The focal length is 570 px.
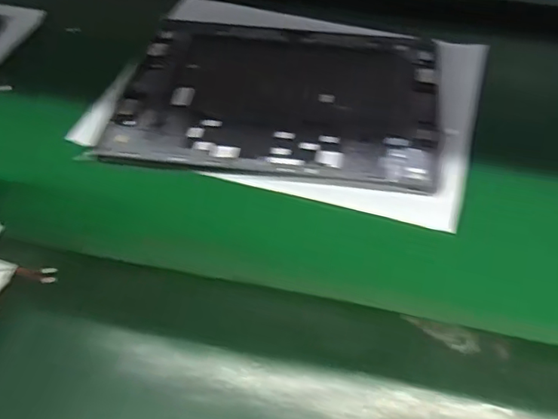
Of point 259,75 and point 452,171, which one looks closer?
point 452,171

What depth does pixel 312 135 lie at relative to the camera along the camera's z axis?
43.4cm

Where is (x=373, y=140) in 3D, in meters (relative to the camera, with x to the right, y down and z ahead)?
(0.073, -0.053, 0.428)

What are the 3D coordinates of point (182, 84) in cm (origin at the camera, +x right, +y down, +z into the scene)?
(-7.9, -10.4, 47.2)

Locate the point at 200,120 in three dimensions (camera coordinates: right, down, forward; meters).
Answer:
(-0.061, -0.071, 0.448)

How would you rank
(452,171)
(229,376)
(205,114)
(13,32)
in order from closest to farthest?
(229,376) < (452,171) < (205,114) < (13,32)

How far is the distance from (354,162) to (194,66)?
168 millimetres

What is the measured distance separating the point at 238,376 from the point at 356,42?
0.308 meters

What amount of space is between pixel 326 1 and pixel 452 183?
0.687 meters

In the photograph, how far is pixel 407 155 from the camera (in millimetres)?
415

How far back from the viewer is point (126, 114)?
0.451 meters

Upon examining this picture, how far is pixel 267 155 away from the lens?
1.392 feet

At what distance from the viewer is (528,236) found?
2.420 feet

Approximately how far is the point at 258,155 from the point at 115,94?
0.439ft

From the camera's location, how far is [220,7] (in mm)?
565

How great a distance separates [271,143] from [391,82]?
0.379 feet

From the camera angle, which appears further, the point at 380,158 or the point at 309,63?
the point at 309,63

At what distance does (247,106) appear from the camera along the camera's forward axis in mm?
453

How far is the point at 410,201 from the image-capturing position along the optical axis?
15.32 inches

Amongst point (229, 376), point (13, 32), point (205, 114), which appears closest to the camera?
point (229, 376)

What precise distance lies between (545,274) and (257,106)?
0.456m

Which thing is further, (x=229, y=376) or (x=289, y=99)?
(x=289, y=99)

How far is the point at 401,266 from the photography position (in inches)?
29.06
